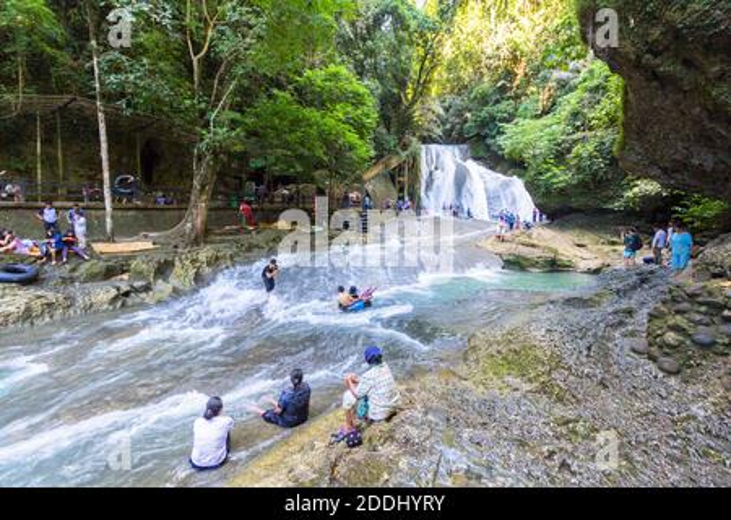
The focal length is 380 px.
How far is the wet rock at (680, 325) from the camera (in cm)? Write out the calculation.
Edge pixels: (668, 320), (692, 330)
True size ≈ 35.8 cm
Size in pixels = √((692 − 668)² + (330 − 320)²) = 26 px
Depth = focal length × true size / size in pixels = 380 × 35.8 / 26 = 523.2 cm
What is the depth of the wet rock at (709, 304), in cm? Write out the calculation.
Edge pixels: (696, 299), (725, 306)
True size ≈ 39.8 cm
Size in pixels = √((725 − 696)² + (306 − 299)²) = 30 px
Depth = focal length × true size / size in pixels = 380 × 39.8 / 30 = 504.1 cm
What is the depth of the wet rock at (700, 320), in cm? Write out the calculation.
Edge pixels: (685, 316), (712, 322)
True size ≈ 38.0 cm
Size in pixels = √((712 − 685)² + (322 − 316)²) = 28 px
Depth = focal length × true size / size in pixels = 380 × 38.0 / 28 = 515.7 cm
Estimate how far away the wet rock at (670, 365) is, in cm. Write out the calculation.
Edge pixels: (657, 359), (679, 371)
True size ≈ 34.3 cm
Size in pixels = √((679 − 657)² + (371 − 359)²) = 25 px
Depth = focal length × true size / size in pixels = 380 × 34.3 / 25 = 521.4 cm
